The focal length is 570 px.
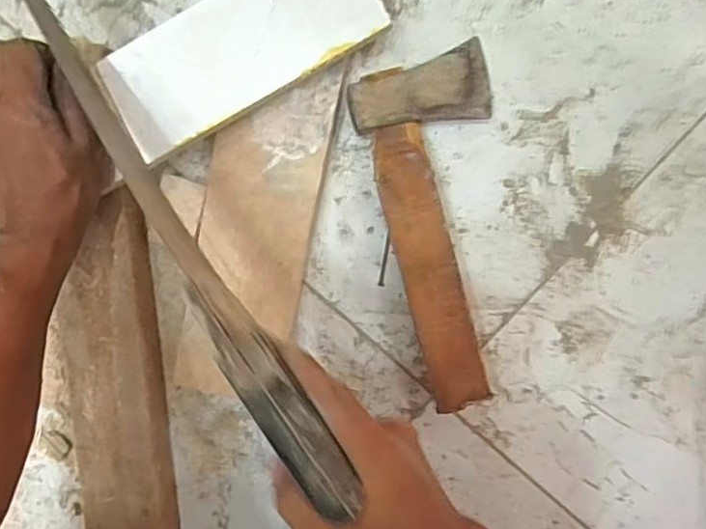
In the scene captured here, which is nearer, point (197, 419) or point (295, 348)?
point (295, 348)

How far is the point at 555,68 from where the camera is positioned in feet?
1.354

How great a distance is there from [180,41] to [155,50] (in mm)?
17

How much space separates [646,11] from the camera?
40.5cm

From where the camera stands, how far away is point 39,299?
332 millimetres

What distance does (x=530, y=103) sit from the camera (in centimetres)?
41.5

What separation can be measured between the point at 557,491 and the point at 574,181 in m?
0.246

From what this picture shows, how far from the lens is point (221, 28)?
1.248 ft

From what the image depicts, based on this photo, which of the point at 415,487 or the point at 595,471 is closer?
the point at 415,487

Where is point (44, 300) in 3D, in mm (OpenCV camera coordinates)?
(-182, 22, 339)

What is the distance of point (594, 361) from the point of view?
1.425 ft

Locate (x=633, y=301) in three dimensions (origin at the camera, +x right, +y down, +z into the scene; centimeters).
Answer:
(21.2, 2.9, 42.9)

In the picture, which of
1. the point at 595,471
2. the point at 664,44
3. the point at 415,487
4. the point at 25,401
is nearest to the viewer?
the point at 415,487

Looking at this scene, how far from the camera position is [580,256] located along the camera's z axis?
0.428m

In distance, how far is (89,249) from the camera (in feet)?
1.363

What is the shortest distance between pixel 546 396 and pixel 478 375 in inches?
2.82

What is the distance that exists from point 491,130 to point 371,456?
0.258 meters

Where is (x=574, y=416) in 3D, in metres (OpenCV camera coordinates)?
(0.173, 0.120, 0.440)

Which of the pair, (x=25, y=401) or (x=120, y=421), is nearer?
(x=25, y=401)

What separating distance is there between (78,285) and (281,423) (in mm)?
223

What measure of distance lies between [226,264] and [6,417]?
0.578 feet

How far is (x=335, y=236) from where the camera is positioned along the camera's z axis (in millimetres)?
440

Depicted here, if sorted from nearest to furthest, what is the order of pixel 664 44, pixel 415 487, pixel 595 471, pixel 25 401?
1. pixel 415 487
2. pixel 25 401
3. pixel 664 44
4. pixel 595 471
